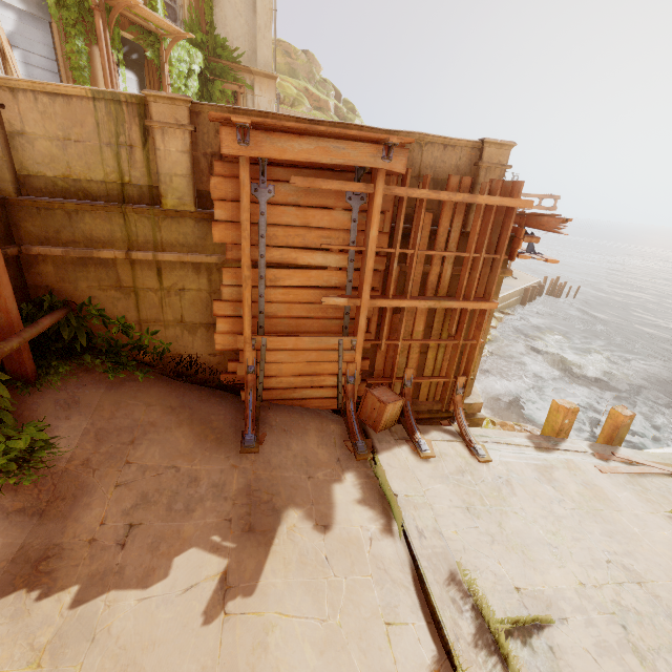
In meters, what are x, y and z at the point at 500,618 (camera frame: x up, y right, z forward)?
(-3.23, 1.88, 3.84)

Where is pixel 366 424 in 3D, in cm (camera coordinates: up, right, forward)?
(-171, 60, 646)

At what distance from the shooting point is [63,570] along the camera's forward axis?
3.34m

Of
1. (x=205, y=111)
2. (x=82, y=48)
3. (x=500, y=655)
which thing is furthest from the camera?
(x=82, y=48)

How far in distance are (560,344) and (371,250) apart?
792 inches

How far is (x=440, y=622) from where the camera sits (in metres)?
3.59

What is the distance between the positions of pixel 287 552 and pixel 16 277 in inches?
216

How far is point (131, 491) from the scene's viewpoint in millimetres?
4195

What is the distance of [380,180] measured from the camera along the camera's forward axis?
16.9 ft

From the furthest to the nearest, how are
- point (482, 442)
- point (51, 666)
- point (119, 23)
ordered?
1. point (119, 23)
2. point (482, 442)
3. point (51, 666)

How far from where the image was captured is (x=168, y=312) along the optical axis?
5797mm

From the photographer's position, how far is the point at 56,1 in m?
8.56

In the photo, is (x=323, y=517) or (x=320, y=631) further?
(x=323, y=517)

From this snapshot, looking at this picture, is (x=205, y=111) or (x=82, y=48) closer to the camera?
(x=205, y=111)

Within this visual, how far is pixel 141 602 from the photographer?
10.8ft

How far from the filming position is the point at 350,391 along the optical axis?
646 cm

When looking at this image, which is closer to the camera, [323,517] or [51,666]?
[51,666]

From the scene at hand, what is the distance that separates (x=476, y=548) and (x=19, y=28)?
581 inches

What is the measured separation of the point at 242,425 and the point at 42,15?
11.7m

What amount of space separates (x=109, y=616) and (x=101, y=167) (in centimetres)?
553

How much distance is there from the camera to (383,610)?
3.62 m

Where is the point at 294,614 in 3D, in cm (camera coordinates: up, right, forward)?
(-280, -42, 338)

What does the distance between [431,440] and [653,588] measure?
140 inches
